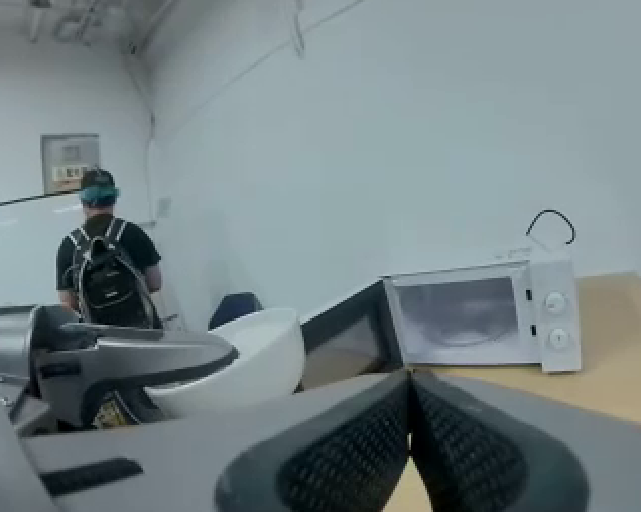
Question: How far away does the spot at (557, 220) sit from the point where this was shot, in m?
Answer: Close to 0.808m.

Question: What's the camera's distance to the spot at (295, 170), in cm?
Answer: Looks like 148.5cm.

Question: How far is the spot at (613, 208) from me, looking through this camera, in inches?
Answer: The camera is 26.6in from the spot at (613, 208).

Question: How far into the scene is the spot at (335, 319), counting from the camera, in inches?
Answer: Around 23.2in.

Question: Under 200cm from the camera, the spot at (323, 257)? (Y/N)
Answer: Y

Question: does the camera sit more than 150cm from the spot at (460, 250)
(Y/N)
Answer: N

